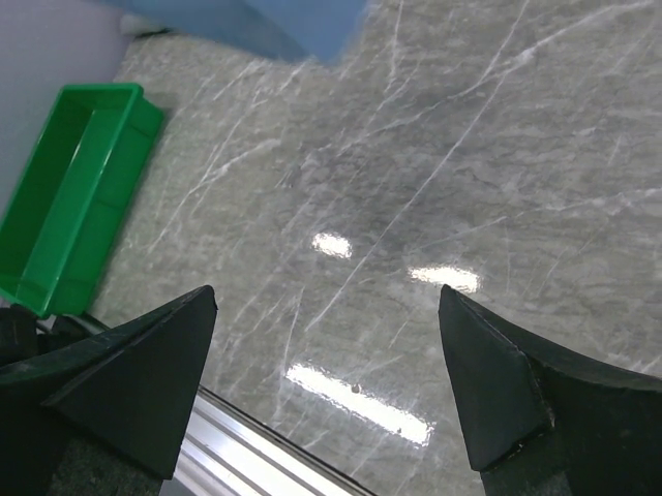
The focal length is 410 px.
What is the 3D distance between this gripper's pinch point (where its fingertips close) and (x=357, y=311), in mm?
260

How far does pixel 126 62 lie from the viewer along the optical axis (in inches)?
30.16

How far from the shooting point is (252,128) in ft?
1.796

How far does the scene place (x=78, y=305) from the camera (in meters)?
0.598

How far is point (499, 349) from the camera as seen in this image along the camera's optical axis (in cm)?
9.1

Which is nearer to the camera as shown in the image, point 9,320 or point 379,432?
point 379,432

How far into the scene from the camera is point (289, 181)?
0.492 m

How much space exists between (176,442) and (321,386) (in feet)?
0.974

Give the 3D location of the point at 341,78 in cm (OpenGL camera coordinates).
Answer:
(0.3, 20.8, -49.9)

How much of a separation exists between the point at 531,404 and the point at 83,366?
0.086m

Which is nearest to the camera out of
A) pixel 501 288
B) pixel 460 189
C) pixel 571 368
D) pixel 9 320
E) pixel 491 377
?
pixel 571 368

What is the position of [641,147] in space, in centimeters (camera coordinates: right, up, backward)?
(24.6, 8.1, -32.7)

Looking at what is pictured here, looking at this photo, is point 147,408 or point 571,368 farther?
point 147,408

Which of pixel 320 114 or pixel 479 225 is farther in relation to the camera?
pixel 320 114

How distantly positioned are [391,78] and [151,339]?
1.431 ft

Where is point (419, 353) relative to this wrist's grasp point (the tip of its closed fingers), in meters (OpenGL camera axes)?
(0.077, -0.078, -0.215)

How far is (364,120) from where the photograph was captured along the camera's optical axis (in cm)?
46.4

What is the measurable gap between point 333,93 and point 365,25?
0.098 m

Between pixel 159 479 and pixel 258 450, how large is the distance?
342 mm

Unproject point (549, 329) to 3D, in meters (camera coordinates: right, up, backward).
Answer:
(0.168, -0.066, -0.322)

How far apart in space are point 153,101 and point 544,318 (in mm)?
672

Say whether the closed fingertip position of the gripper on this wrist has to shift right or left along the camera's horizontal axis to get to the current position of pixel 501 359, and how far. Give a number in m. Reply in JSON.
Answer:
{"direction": "right", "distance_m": 0.042}

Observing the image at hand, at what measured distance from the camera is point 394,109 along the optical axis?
449mm

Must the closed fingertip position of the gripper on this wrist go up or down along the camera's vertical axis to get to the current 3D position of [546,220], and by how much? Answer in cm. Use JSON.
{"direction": "up", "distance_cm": 4.0}

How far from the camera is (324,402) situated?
15.49 inches

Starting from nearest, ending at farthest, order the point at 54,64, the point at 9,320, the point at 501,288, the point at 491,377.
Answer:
the point at 491,377
the point at 501,288
the point at 9,320
the point at 54,64

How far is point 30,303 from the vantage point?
594mm
